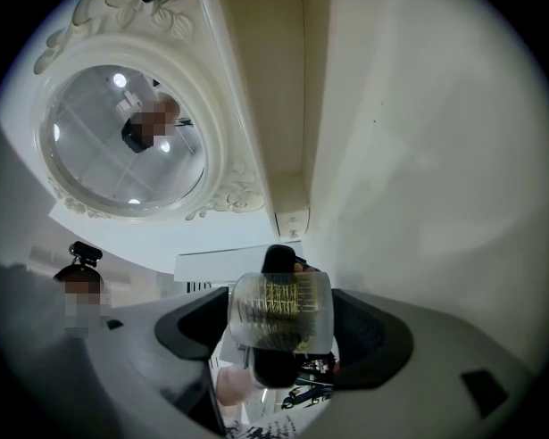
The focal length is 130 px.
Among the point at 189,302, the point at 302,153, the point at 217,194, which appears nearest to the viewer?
the point at 189,302

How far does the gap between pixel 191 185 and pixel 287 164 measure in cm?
28.5

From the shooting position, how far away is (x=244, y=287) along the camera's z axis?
0.321 ft

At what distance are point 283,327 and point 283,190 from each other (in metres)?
0.26

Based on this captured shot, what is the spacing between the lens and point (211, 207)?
42.5cm

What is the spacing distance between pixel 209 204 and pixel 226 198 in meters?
0.07

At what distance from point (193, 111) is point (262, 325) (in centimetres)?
28.2

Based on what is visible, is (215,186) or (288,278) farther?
(215,186)

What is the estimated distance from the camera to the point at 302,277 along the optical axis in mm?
98

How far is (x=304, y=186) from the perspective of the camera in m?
0.30

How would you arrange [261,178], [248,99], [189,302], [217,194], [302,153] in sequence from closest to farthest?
1. [189,302]
2. [248,99]
3. [261,178]
4. [302,153]
5. [217,194]

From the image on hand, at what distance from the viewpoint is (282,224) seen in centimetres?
31.9

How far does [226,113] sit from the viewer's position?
17.8cm

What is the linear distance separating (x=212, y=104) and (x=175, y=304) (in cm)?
24.5

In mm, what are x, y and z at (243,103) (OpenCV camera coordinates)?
(-26, -97, 91)

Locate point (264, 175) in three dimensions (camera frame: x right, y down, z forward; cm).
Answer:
(-1.3, -5.8, 17.3)

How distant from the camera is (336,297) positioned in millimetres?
88

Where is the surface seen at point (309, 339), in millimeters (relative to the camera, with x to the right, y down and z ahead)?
(26, 91, 81)

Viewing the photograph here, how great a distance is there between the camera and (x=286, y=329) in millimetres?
84

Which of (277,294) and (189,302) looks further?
(277,294)

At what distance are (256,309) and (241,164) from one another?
28.1 cm

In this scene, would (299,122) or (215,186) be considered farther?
(215,186)

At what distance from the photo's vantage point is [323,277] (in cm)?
9.7
